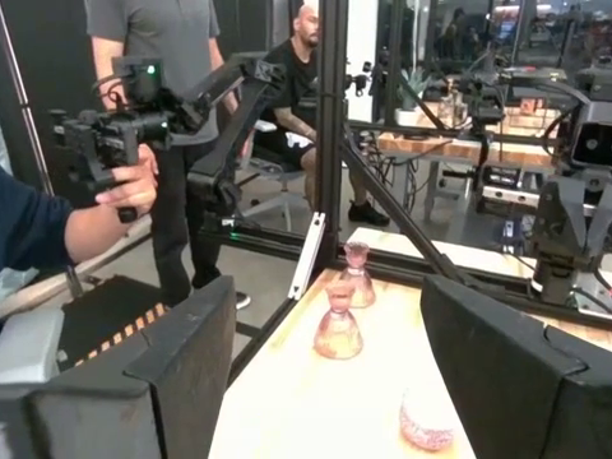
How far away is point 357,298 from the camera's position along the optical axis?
638mm

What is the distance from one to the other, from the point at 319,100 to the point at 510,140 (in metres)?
1.18

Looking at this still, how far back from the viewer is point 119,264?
7.962 ft

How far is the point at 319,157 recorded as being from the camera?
0.67 m

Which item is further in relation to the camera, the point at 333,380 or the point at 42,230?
the point at 42,230

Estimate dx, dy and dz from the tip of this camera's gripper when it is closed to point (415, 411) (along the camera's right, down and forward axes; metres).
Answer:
(0.100, 0.164, 0.307)

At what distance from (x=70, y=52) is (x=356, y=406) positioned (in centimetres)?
230.6

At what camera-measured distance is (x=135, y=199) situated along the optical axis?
0.49 m

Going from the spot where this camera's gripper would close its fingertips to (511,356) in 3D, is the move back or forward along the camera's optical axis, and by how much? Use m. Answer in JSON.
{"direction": "back", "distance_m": 0.038}

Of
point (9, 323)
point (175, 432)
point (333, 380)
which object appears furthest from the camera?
point (9, 323)

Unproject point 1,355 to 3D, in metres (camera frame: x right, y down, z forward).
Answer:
(-0.479, 0.198, 0.640)

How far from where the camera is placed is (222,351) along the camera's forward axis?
0.294 feet

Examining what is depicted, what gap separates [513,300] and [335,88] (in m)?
0.41

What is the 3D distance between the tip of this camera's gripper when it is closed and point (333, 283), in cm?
42.9

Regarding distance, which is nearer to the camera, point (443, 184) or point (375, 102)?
point (375, 102)

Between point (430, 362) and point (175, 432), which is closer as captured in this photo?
point (175, 432)

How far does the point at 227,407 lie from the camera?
468 millimetres

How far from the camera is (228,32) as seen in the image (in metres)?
3.10

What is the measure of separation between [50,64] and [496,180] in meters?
2.26

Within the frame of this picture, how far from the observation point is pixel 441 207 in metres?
2.65

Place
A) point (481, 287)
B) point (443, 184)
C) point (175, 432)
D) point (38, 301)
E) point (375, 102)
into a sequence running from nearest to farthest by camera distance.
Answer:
point (175, 432)
point (481, 287)
point (375, 102)
point (38, 301)
point (443, 184)

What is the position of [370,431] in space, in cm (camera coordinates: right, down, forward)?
(6.8, 21.4, 44.0)

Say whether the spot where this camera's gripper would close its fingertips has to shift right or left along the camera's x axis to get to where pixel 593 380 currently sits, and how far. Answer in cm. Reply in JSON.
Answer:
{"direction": "right", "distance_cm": 3.2}

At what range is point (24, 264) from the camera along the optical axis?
0.67 metres

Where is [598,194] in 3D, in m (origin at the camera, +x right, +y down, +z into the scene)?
(0.250, -0.030, 0.356)

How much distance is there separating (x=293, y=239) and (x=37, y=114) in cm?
180.7
